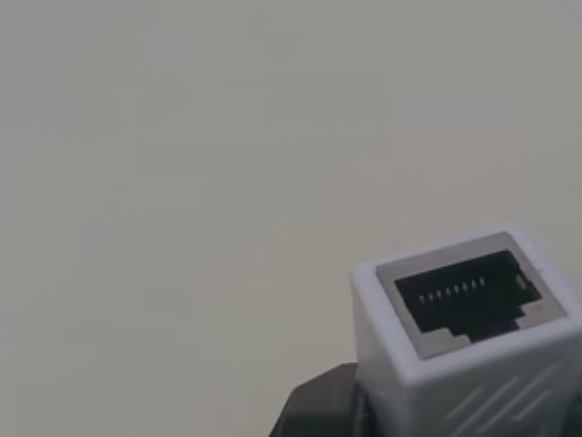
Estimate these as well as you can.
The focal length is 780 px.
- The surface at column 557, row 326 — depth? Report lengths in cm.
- 7.1cm
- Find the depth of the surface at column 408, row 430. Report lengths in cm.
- 7.4cm
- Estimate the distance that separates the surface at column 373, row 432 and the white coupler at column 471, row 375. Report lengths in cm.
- 2.0cm
